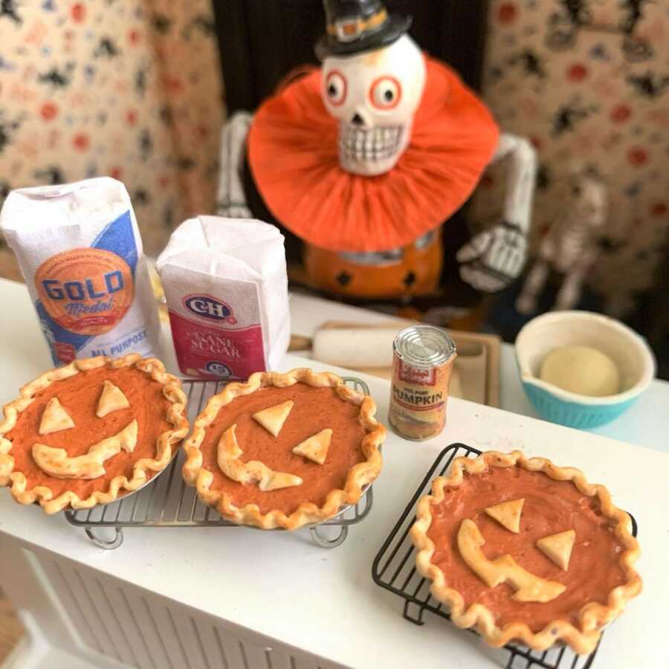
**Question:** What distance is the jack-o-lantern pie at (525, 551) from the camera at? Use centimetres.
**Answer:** 9.7

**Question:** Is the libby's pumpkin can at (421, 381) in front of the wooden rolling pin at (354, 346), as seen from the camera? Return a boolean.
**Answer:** true

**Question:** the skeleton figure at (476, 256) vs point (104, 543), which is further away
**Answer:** skeleton figure at (476, 256)

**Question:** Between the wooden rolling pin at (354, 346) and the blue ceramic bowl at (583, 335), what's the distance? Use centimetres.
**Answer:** 2.9

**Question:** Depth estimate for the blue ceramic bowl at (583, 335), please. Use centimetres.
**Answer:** 13.6

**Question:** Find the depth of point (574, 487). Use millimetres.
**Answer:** 102

